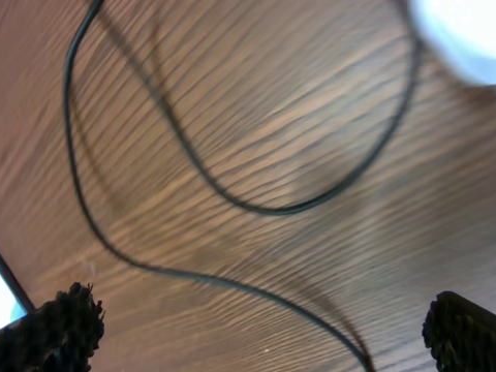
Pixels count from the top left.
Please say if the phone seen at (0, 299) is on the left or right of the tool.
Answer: Left.
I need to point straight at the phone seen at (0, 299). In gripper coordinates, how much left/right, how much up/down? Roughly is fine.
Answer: 29 centimeters left, 19 centimeters down.
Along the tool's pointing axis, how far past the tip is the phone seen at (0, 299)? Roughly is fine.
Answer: About 19 centimeters.
